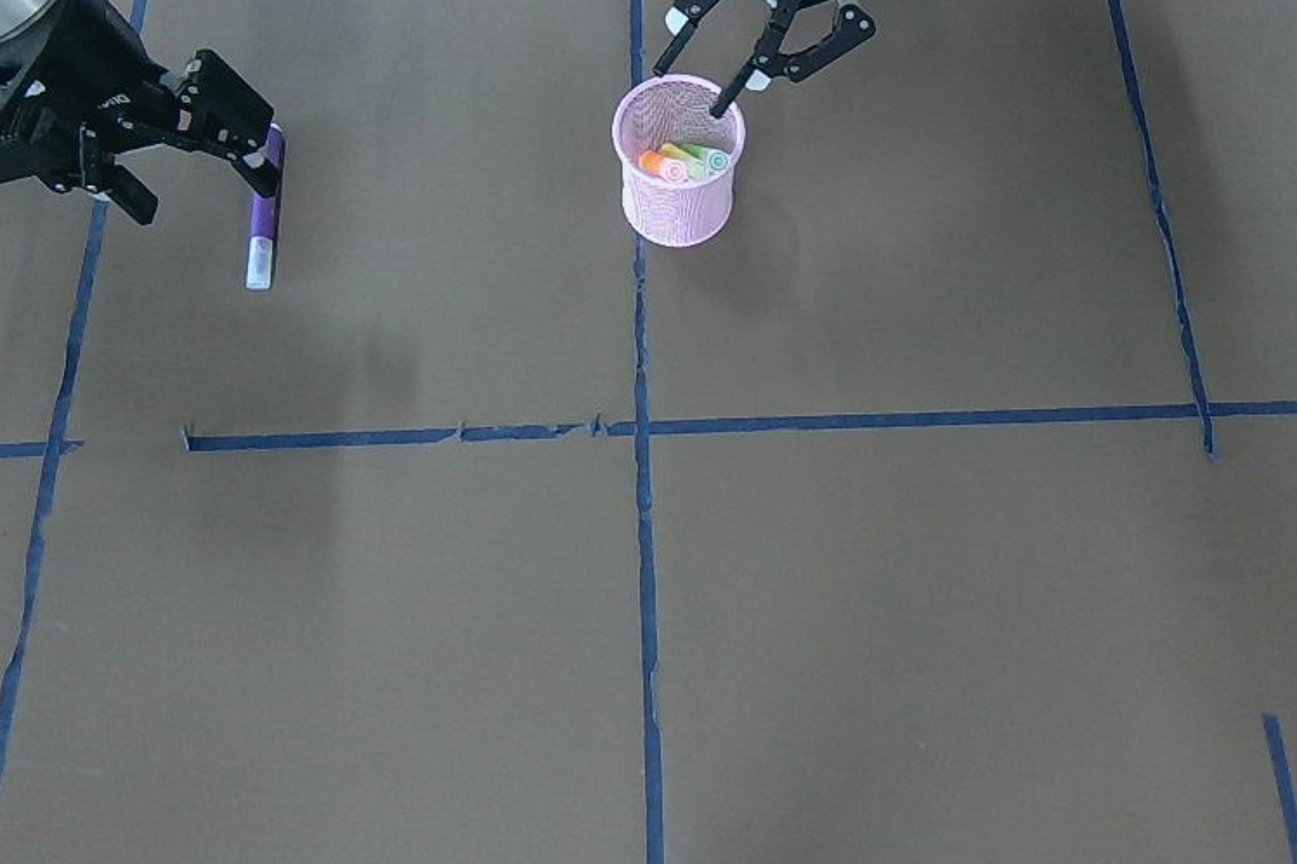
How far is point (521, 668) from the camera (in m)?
0.766
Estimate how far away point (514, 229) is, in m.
0.893
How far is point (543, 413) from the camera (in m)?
0.836
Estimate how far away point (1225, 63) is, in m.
0.979
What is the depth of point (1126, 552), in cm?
81.3
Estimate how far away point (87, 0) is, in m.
0.636
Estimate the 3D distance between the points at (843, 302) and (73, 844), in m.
0.598
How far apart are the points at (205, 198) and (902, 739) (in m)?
0.623
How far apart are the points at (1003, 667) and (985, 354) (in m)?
0.218
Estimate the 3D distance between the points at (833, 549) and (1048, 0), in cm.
50.2
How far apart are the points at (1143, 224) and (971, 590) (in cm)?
31.9
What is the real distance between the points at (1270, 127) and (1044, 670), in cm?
47.8
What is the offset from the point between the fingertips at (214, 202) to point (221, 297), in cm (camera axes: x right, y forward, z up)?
-3.5, 9.5, -6.2
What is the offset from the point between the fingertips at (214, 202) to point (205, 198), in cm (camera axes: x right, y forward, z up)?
-5.8, 12.2, 1.1
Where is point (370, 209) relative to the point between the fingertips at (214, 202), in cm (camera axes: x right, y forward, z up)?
6.3, 12.6, 0.4
